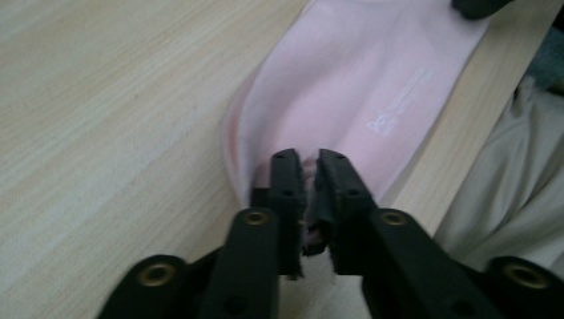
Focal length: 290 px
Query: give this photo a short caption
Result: robot gripper pinching pink fabric
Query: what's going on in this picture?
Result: a black two-fingered gripper is pinching a pale pink piece of fabric on a light wood-grain surface, with some beige and dark fabric off to the right.
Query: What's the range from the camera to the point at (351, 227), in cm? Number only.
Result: 7.5
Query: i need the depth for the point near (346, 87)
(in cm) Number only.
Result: 12.4
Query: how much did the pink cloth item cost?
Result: can't tell from the photo
